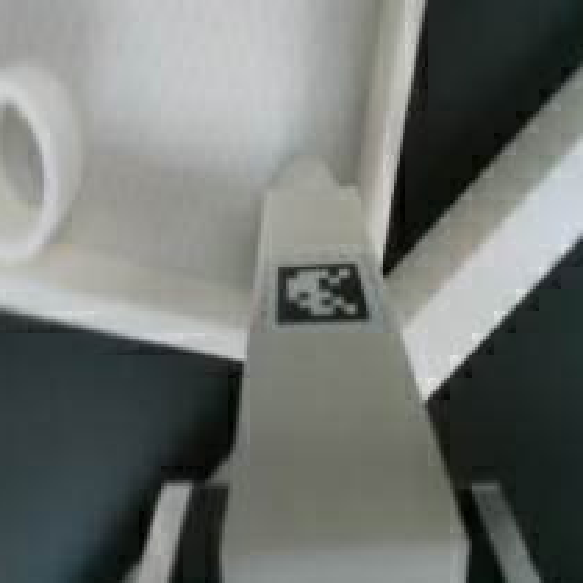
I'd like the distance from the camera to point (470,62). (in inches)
7.2 inches
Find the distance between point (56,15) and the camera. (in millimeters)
168 millimeters
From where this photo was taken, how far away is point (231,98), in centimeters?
17.9 centimeters
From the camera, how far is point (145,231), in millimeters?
187 millimeters
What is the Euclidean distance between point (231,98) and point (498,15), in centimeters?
11.2 centimeters
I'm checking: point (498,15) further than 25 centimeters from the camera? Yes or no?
no
